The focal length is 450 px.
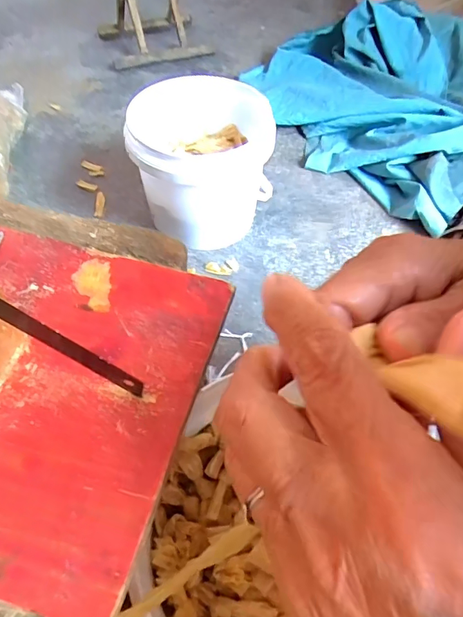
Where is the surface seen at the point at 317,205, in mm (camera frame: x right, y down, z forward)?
(182, -220, 946)

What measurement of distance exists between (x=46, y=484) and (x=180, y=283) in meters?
0.119

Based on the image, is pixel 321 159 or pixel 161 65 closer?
pixel 321 159

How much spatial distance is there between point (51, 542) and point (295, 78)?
3.902ft

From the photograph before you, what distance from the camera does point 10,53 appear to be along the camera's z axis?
121.3cm

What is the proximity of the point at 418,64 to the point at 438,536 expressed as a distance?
1291 mm

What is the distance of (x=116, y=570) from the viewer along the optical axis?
175mm

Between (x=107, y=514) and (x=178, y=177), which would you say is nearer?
(x=107, y=514)

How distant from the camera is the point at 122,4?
3.762 feet

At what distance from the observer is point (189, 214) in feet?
2.501

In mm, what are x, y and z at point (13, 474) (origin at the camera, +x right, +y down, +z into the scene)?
(-94, 71, 195)

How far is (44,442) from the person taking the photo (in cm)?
20.2

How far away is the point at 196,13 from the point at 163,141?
0.728 meters

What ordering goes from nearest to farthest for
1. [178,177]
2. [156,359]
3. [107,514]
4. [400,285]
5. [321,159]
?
[400,285], [107,514], [156,359], [178,177], [321,159]

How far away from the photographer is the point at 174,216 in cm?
78.5

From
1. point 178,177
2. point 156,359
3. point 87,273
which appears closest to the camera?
point 156,359

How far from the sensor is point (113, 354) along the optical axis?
227 millimetres

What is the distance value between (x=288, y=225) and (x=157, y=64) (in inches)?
25.93

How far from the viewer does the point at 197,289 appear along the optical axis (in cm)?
25.3

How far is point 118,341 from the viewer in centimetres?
23.1

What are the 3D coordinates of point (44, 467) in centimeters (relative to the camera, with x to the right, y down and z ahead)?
(-8.1, 6.9, 19.7)

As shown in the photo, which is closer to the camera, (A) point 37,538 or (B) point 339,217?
(A) point 37,538

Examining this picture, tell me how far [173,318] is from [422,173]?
0.869m
